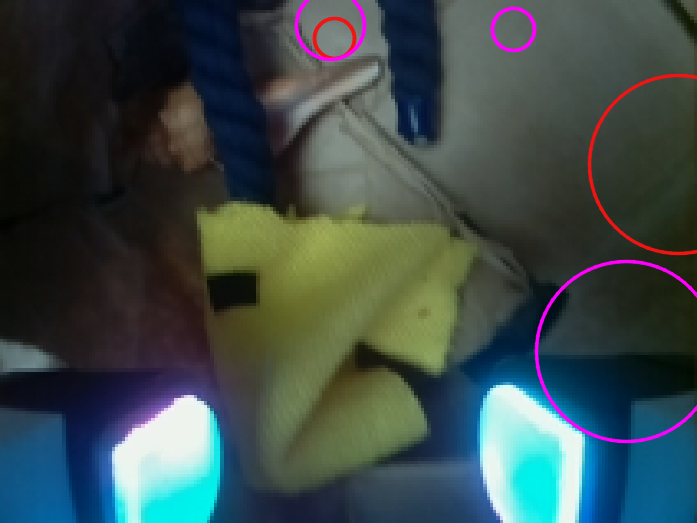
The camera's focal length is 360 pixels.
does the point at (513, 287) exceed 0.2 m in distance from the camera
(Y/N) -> N
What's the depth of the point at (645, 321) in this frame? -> around 0.111 m
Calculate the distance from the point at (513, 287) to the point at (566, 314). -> around 0.020 m
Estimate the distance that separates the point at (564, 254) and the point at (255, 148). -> around 0.103 m
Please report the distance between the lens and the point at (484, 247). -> around 0.116 m
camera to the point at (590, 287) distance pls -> around 0.112 m
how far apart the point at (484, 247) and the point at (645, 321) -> around 0.061 m
